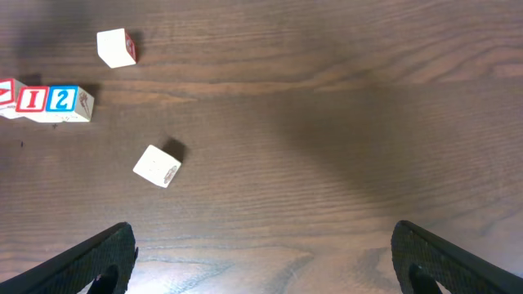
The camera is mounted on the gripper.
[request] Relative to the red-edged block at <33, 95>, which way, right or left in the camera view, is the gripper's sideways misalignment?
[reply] right
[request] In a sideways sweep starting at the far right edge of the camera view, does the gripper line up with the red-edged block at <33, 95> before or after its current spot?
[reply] after
